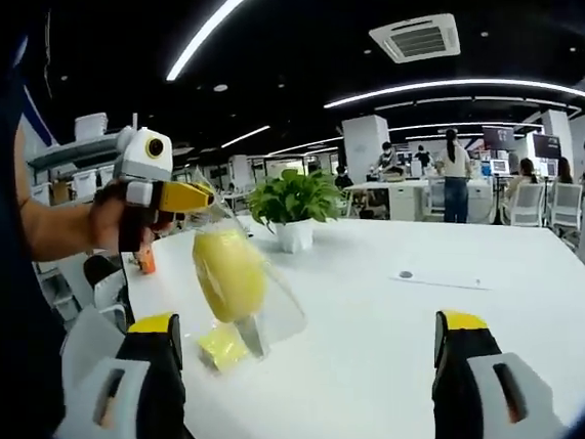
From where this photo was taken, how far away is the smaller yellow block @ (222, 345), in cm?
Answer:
32.2cm
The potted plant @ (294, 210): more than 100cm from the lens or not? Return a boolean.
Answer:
false
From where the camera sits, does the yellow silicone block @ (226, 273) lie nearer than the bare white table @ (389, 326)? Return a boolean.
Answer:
true
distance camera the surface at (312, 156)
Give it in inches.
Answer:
235.7in
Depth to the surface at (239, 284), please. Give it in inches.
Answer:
6.1in
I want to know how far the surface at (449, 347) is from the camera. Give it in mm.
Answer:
60mm
